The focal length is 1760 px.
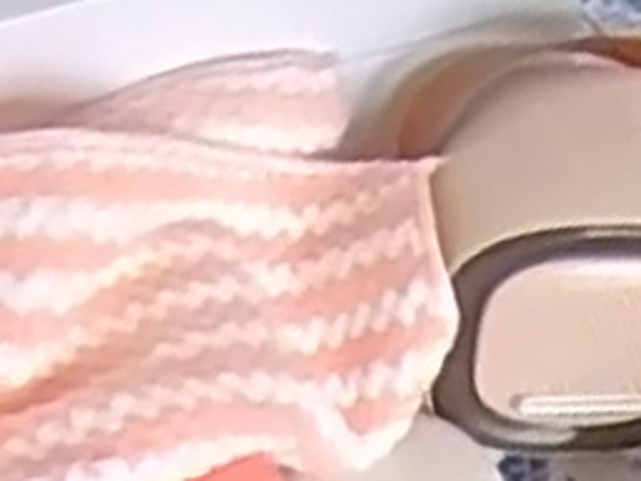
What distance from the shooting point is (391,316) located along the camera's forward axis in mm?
464

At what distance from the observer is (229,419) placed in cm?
41.7

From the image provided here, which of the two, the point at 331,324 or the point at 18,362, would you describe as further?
the point at 331,324

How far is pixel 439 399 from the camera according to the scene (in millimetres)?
484

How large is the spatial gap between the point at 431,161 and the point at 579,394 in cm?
7.8

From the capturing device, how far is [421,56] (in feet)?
1.711

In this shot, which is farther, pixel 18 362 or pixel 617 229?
pixel 617 229

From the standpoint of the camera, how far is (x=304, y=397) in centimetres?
43.8

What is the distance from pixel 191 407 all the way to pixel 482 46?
6.26 inches

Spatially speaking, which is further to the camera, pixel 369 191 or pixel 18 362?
pixel 369 191

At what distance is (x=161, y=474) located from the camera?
0.408 m

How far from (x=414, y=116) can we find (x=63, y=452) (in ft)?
0.487

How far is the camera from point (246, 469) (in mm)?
423

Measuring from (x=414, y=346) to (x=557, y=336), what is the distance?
0.144 feet

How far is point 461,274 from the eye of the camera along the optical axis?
0.464 m

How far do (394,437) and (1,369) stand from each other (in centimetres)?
11.4

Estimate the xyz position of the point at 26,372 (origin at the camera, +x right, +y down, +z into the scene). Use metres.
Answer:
(-0.070, 0.031, 0.422)

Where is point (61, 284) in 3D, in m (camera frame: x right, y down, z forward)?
(-0.062, 0.010, 0.426)

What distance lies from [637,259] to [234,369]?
117 millimetres

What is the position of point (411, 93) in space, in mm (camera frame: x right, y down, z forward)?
(26, -42, 503)

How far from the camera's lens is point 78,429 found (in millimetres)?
407
